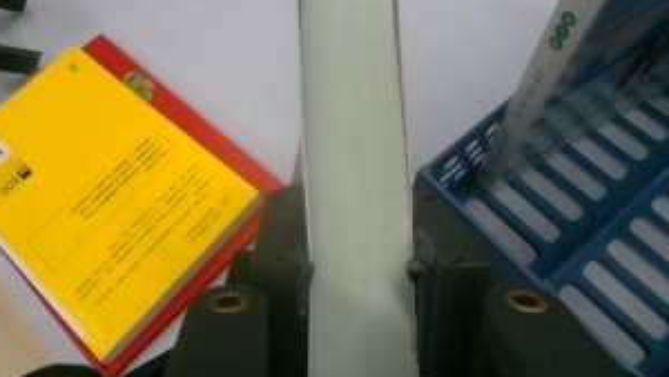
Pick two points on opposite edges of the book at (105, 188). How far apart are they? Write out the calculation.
Physical span: about 14.3 cm
Edges: (22, 271), (171, 123)
Span in the image = sqrt((171 - 22)^2 + (271 - 123)^2) = 210 px
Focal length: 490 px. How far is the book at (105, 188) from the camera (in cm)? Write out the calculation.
Depth = focal length * physical span / span in the image = 490 * 14.3 / 210 = 33.4 cm
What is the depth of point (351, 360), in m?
0.08
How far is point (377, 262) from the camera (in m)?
0.08
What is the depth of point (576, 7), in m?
0.20
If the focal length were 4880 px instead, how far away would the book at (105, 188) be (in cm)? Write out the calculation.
Depth = focal length * physical span / span in the image = 4880 * 14.3 / 210 = 332.3 cm
